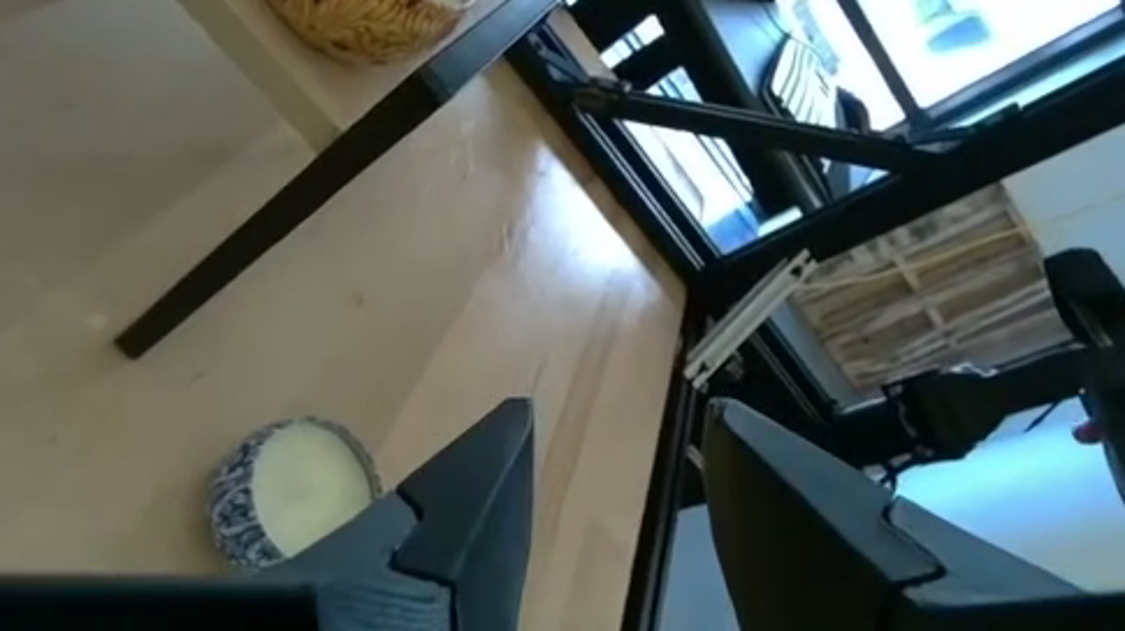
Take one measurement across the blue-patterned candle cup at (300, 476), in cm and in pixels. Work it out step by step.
Actual size ~ 6.2 cm
Opposite edges: (214, 532), (357, 441)
Size in the image = sqrt((357 - 214)**2 + (532 - 441)**2) = 169 px
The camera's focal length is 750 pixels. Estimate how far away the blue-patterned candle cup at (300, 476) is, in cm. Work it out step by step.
Distance from the camera = focal length * actual size / size in the image = 750 * 6.2 / 169 = 27.5 cm
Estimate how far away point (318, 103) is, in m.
0.20
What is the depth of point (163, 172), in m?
0.33
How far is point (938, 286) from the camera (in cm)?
342.8
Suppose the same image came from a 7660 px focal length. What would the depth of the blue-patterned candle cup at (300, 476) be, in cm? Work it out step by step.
Distance from the camera = focal length * actual size / size in the image = 7660 * 6.2 / 169 = 281.0 cm
